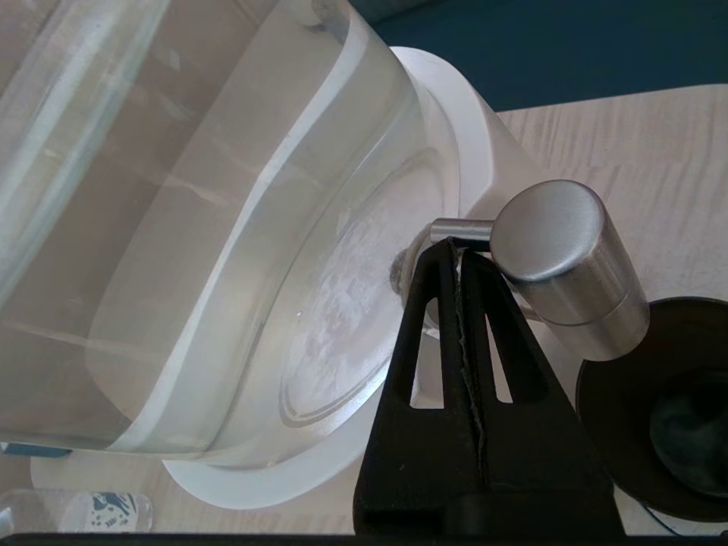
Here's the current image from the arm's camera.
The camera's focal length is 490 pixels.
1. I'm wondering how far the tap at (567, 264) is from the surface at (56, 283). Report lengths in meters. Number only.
0.110
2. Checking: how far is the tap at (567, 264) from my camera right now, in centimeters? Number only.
8.9
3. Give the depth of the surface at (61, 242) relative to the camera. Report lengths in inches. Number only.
4.5
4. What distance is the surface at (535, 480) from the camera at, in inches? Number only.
2.7
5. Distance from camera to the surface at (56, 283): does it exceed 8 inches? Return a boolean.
False
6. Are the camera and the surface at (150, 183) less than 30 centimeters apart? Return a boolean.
True
